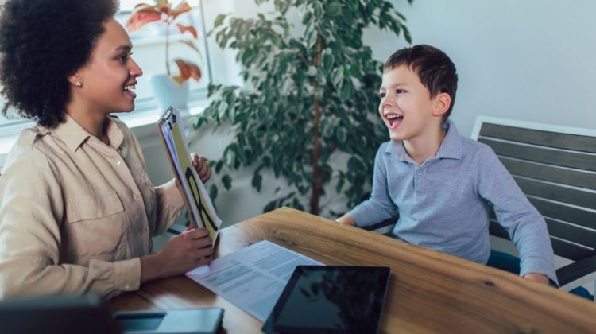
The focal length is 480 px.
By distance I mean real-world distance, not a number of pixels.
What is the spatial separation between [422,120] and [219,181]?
1401 mm

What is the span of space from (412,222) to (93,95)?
3.04 feet

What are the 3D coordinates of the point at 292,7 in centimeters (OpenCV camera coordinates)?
(-3, -84, 256)

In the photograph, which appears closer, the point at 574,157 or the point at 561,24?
the point at 574,157

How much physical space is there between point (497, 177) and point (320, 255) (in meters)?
0.54

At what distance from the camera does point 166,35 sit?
227cm

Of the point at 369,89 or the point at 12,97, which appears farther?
the point at 369,89

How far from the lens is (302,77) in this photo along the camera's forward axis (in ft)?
7.24

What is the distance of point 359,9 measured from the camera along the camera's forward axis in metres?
2.22

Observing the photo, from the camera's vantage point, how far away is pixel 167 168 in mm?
2314

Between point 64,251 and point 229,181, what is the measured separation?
135cm

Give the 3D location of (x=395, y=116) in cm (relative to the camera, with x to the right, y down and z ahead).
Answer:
(29, -15, 142)

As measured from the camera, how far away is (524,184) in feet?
5.30

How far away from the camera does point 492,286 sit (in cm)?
92

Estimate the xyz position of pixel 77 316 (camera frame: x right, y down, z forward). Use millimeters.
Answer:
(-206, 140, 452)

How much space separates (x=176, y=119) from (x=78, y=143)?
238 mm

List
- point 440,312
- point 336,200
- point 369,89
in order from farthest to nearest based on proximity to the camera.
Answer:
point 336,200
point 369,89
point 440,312

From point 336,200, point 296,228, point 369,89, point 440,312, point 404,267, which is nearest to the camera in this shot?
point 440,312

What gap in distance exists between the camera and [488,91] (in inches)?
89.0

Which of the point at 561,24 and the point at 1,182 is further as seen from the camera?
the point at 561,24

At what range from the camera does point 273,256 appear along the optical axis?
1.11 meters

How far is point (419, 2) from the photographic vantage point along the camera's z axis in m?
2.43

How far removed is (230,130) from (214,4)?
669 mm
